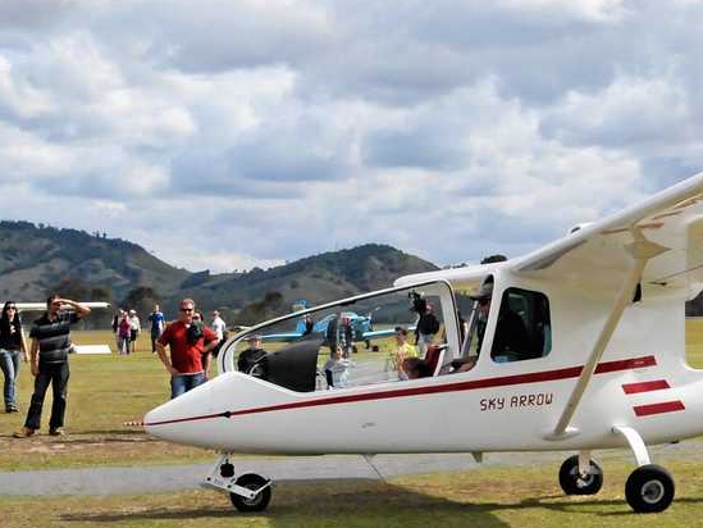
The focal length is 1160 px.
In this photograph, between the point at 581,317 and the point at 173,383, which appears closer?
the point at 581,317

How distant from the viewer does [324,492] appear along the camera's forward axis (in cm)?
1149

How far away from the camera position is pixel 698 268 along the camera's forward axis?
951 cm

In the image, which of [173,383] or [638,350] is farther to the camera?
[173,383]

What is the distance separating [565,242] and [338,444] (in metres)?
2.58

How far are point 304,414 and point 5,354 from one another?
11.3 m

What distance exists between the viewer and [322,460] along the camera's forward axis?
14.3 m

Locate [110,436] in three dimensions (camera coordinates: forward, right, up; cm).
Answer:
(1717, -341, -248)

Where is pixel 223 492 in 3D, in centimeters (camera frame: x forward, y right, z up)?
(1123, -120, -218)

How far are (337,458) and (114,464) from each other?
265cm

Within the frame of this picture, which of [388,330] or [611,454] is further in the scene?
[611,454]

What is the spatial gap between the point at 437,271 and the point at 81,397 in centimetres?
1576

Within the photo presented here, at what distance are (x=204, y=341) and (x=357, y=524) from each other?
7051 mm

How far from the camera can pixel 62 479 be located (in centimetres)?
1280

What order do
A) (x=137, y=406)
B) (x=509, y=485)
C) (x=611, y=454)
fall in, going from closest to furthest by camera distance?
(x=509, y=485)
(x=611, y=454)
(x=137, y=406)

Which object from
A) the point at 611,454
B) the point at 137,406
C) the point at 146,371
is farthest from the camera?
the point at 146,371

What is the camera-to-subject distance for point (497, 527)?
30.0 ft

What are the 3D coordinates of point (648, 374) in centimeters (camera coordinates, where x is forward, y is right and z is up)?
(1002, 263, -98)

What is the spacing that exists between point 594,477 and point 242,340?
353cm

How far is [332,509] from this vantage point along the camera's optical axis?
10393mm

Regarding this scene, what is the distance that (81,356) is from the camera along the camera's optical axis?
49.4 metres

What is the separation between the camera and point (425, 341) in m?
10.0

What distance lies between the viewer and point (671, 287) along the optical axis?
33.0 ft
